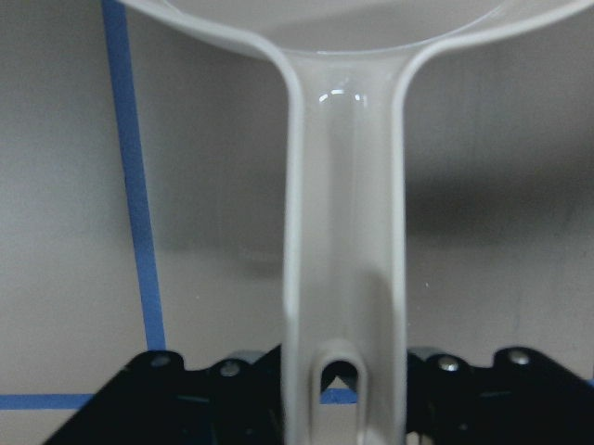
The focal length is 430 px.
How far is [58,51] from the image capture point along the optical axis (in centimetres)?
18.7

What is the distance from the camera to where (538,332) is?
0.225 meters

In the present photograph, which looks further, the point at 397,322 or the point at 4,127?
the point at 4,127

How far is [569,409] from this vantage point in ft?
0.307

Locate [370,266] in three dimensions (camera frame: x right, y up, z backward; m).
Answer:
(0.023, -0.016, -0.153)

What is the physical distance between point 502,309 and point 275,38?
0.171 metres

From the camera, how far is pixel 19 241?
209 millimetres

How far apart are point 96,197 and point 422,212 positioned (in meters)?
0.154

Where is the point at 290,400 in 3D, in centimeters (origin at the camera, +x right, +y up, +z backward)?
(-0.3, -4.5, -10.9)

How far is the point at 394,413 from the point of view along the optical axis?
0.368 ft

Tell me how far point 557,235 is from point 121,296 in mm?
218

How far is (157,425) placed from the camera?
0.303 feet

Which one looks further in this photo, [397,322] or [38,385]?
[38,385]

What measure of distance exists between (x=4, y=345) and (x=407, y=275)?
0.688ft

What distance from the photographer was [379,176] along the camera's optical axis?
156 mm

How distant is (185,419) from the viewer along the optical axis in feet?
0.314

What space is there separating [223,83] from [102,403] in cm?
14.0

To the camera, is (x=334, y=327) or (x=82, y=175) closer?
(x=334, y=327)

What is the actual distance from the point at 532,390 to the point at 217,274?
15.0cm

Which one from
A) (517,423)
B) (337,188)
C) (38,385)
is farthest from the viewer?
(38,385)

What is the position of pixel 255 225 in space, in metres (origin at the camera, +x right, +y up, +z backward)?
(-0.023, -0.002, -0.208)

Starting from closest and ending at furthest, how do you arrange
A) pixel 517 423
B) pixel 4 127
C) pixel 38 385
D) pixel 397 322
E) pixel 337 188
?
pixel 517 423
pixel 397 322
pixel 337 188
pixel 4 127
pixel 38 385

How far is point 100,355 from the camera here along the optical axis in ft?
0.738
